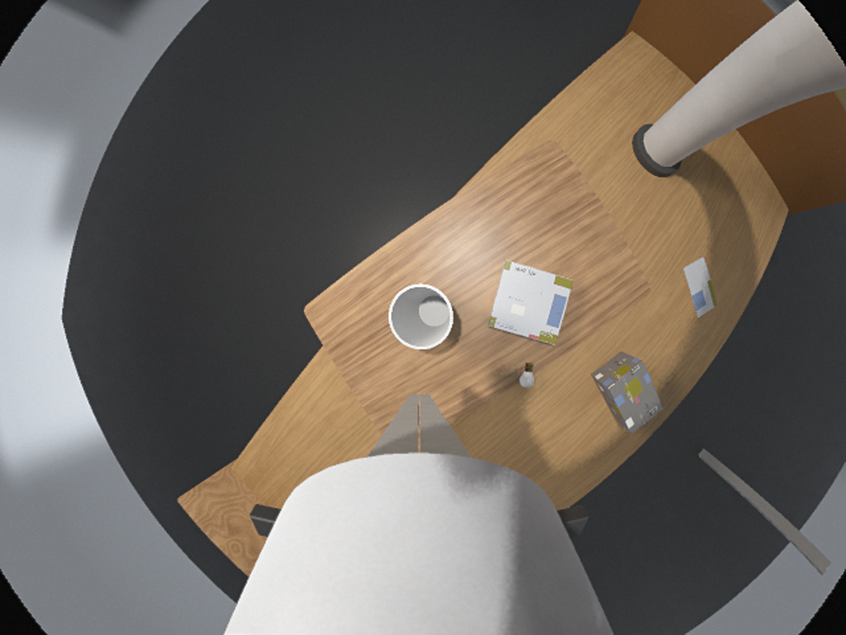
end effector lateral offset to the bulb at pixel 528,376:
0.148 m to the right
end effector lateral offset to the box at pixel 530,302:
0.146 m to the right
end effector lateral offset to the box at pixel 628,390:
0.268 m to the right
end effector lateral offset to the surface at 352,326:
0.104 m to the left
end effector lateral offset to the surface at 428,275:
0.013 m to the right
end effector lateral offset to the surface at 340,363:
0.126 m to the left
